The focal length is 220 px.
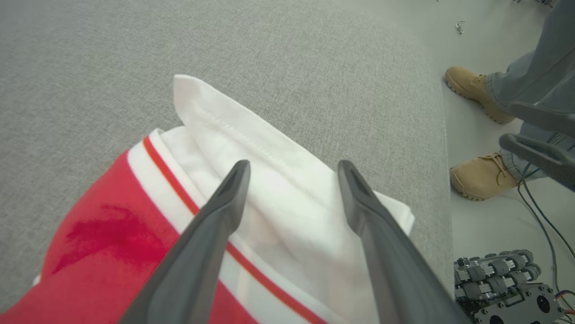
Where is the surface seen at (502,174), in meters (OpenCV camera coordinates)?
(0.555, 0.050, 0.546)

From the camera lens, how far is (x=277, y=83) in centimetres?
18.8

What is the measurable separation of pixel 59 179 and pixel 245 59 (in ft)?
0.514

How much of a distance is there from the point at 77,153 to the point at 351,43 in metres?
0.265

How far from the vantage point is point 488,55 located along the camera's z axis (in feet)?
3.493

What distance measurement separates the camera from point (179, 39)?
199 mm

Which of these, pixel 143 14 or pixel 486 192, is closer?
pixel 143 14

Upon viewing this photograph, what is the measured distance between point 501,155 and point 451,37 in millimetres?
871

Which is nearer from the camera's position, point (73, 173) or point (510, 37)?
point (73, 173)

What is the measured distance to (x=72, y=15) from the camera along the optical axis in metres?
0.203

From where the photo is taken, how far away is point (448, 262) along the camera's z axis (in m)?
0.153

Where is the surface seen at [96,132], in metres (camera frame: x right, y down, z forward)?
(-0.121, -0.014, 0.136)

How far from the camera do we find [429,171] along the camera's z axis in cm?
18.4

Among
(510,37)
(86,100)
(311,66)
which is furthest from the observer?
(510,37)

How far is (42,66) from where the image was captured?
0.161m

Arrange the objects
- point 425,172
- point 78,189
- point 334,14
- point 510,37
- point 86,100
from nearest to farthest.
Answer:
point 78,189 → point 86,100 → point 425,172 → point 334,14 → point 510,37

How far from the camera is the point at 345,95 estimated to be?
199 millimetres

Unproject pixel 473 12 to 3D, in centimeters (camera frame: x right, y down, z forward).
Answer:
(117.2, -89.8, 131.8)

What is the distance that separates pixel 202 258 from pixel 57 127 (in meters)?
0.150

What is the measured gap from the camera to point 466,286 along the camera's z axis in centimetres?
31.0

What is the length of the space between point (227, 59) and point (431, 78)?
9.33 inches

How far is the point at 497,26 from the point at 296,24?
1.750 metres

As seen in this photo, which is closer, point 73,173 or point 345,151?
point 73,173
